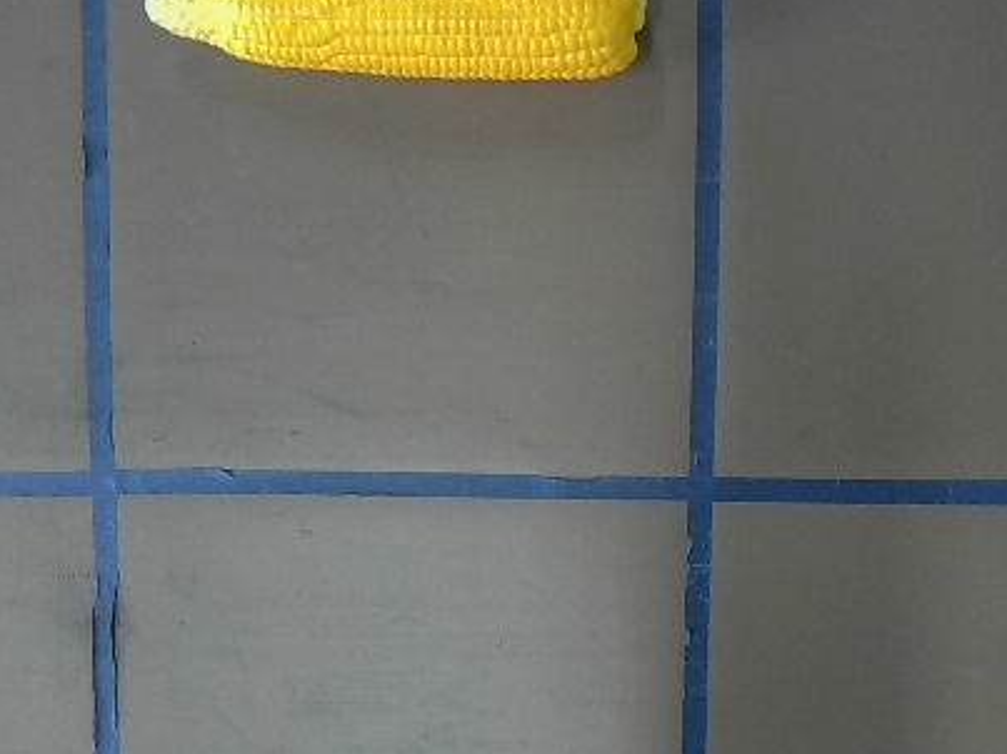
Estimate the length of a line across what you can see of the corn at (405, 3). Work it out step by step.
Actual size ≈ 18.3 cm
Opposite edges: (146, 3), (643, 3)
Size in pixels = 643 - 146 = 497 px
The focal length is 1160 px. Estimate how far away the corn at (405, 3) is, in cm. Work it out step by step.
Distance = focal length × actual size / size in pixels = 1160 × 18.3 / 497 = 42.7 cm
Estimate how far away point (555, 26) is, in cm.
40.4
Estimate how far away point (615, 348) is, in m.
0.454
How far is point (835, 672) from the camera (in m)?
0.461
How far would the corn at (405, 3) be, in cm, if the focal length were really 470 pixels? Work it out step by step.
Distance = focal length × actual size / size in pixels = 470 × 18.3 / 497 = 17.3 cm
